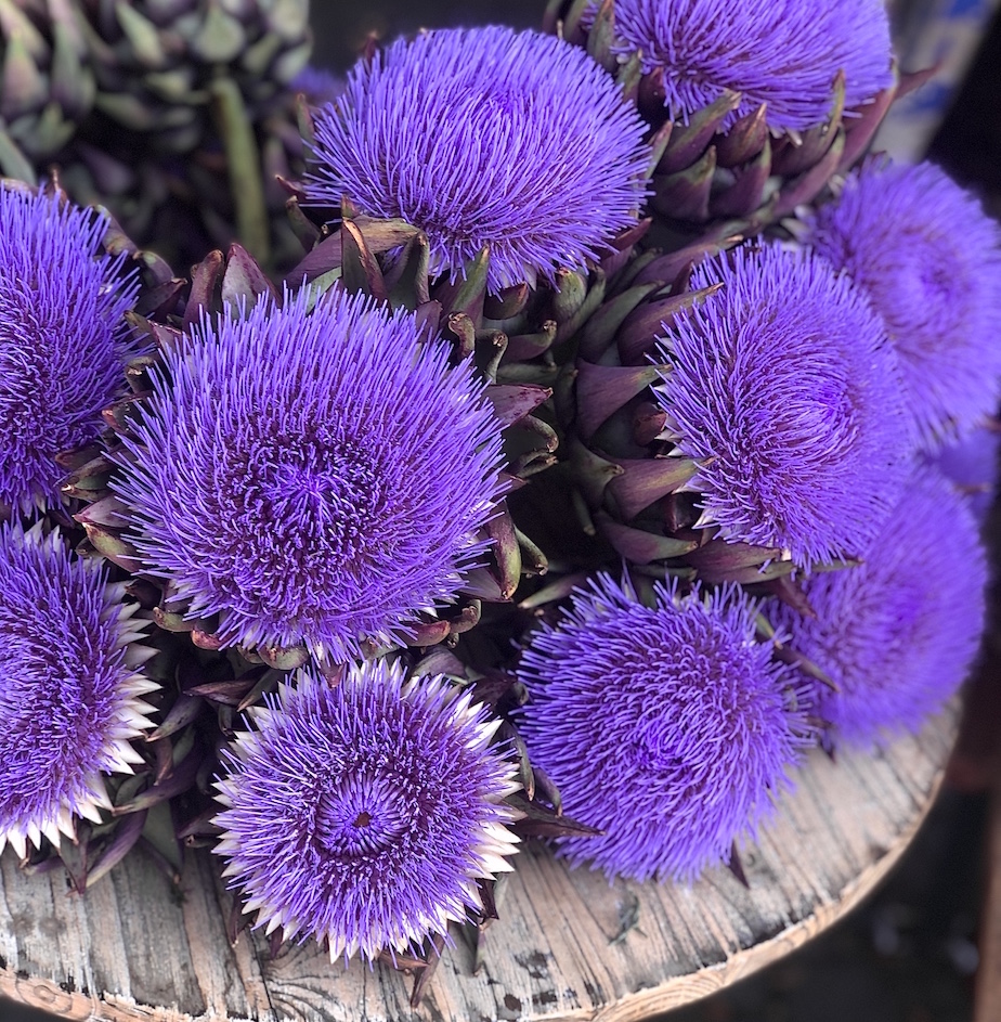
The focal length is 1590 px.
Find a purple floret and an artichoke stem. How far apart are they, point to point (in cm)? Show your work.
Purple floret: pixel (313, 473), depth ≈ 48.5 cm
Artichoke stem: pixel (242, 167), depth ≈ 72.8 cm
Difference in the image plane ≈ 15.8 cm
Depth difference = 72.8 − 48.5 = 24.3 cm
Total distance = √(difference in the image plane² + depth difference²) = √(15.8² + 24.3²) = 29.0 cm
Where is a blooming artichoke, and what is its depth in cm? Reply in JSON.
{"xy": [737, 418], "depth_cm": 54.6}
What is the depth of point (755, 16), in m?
0.587
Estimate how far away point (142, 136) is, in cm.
71.5
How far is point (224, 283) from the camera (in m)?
0.512
